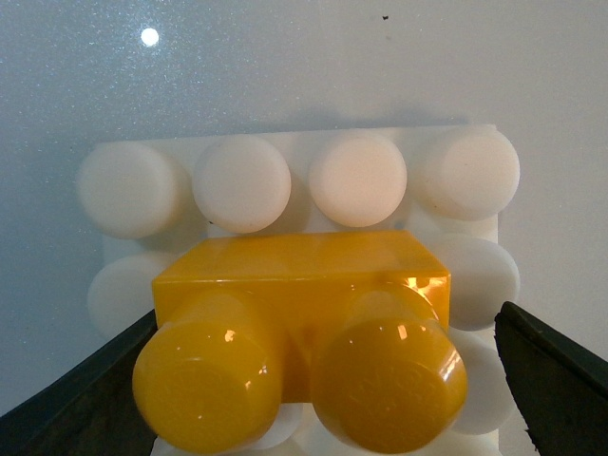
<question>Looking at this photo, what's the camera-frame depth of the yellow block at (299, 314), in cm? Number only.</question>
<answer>7.4</answer>
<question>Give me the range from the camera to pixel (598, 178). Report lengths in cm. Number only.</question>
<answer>12.1</answer>
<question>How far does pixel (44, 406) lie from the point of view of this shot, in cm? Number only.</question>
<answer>6.2</answer>
